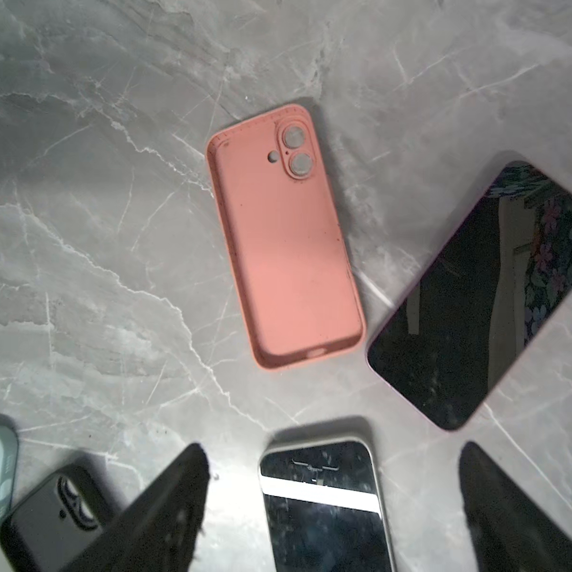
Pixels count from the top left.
[request] Check whether the width of the pink phone case seen at (303, 314) is under 7 in.
[reply] Yes
[request] What's your best estimate of how long the pink phone case seen at (303, 314) is? Tell me briefly.
[reply] Around 6 in, longest side.
[request] how far away is the pink phone case seen at (303, 314) from the black phone case seen at (48, 531)
Answer in a sentence.
[reply] My estimate is 9 in.
